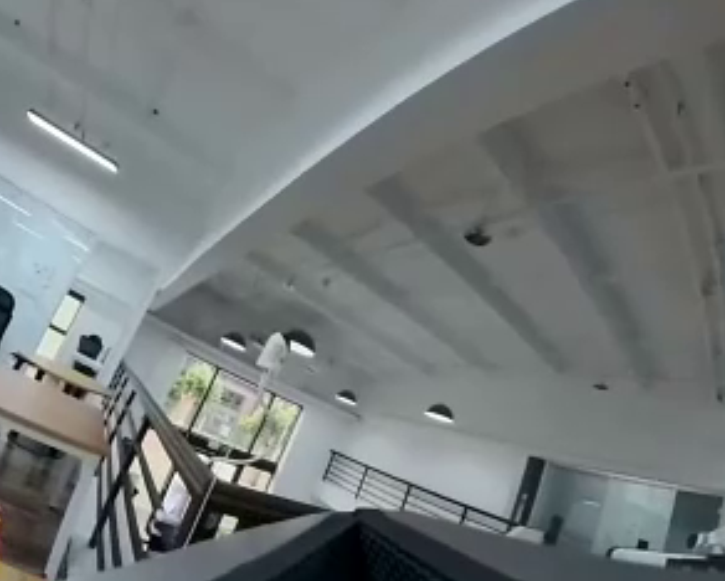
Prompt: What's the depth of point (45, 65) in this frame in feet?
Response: about 11.3 ft

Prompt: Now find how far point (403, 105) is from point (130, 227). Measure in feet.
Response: about 16.2 ft

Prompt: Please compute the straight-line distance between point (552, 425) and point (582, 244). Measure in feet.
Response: about 12.9 ft

